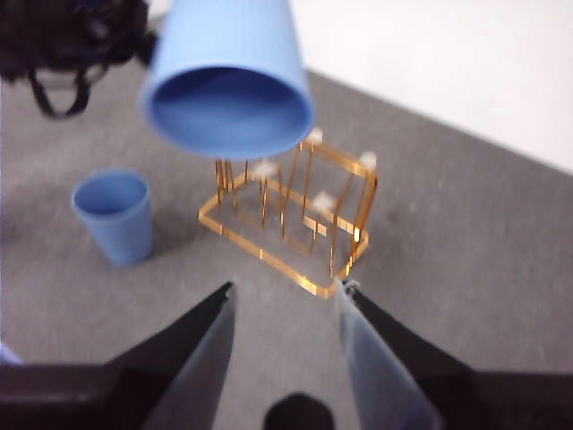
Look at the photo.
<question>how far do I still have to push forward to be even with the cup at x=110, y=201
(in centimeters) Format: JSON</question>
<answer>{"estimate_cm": 37.4}</answer>
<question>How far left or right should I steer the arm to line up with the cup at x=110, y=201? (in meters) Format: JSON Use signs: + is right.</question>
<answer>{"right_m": -0.229}</answer>
